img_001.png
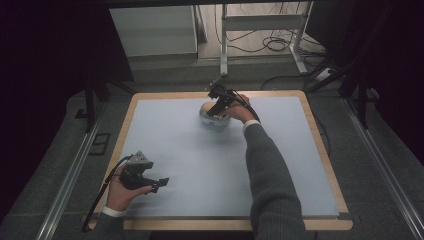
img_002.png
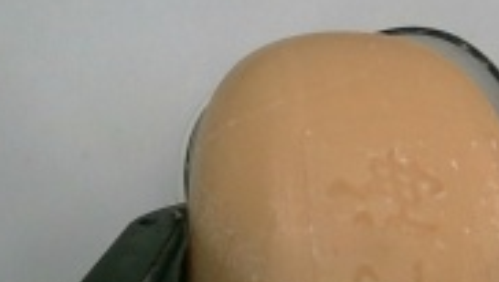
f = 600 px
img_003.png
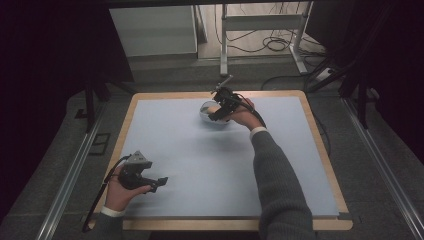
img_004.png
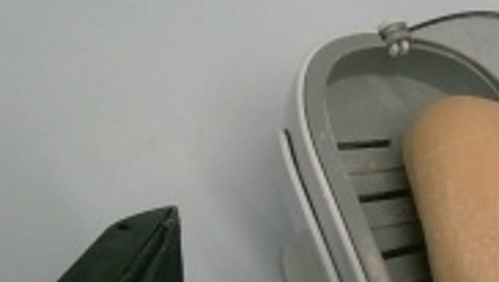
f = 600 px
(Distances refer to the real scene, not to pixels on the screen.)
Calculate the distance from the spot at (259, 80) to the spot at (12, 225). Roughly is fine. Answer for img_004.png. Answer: 98 millimetres.
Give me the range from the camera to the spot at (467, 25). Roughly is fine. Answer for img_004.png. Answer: 187 millimetres.
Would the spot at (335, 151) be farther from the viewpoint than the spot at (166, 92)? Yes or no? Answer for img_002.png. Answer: No.
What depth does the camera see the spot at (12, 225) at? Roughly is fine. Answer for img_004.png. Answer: 206 millimetres.
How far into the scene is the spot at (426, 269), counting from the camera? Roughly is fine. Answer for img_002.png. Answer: 73 millimetres.
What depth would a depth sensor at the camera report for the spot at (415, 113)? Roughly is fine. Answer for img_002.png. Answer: 86 millimetres.
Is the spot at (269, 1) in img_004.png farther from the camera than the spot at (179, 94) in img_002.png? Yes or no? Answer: Yes.
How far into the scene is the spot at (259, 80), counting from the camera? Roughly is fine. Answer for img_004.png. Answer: 225 millimetres.
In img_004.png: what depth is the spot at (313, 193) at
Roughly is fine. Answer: 161 millimetres.
